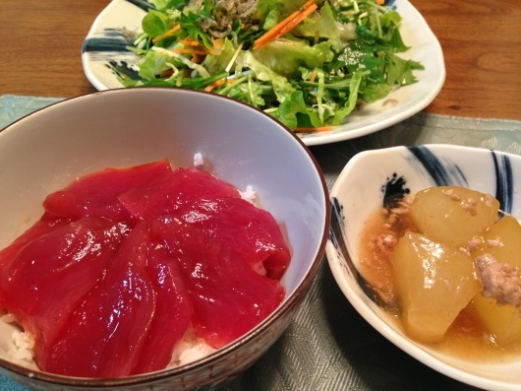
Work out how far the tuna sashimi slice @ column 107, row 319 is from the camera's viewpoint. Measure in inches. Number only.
10.5
